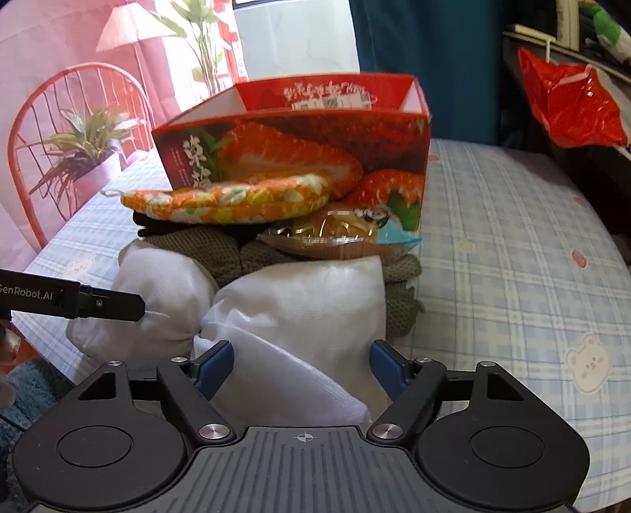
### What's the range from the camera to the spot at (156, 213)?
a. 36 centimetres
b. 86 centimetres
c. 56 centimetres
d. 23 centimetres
d

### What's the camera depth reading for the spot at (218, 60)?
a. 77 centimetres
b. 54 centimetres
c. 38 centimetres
a

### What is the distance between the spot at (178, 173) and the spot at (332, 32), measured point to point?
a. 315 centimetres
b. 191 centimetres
b

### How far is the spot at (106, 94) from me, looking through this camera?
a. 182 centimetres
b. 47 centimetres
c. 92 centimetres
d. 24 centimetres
b

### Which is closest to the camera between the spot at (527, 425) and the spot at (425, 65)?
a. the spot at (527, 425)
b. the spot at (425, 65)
a

